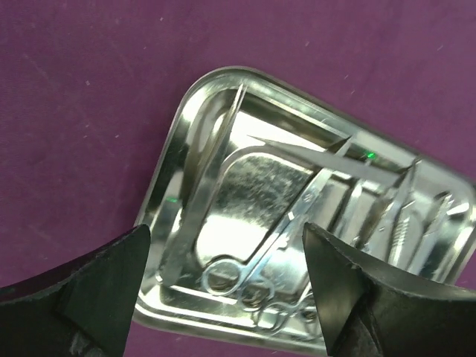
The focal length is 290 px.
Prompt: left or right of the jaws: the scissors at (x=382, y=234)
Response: right

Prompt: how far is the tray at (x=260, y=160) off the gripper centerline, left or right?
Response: right 1.9 cm

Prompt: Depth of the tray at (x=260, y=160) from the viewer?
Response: around 17.8 cm

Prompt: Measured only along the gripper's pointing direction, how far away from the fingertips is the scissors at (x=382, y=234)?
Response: around 3.0 cm

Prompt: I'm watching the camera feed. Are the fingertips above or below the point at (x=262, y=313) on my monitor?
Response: above

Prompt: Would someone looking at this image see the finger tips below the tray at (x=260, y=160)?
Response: yes

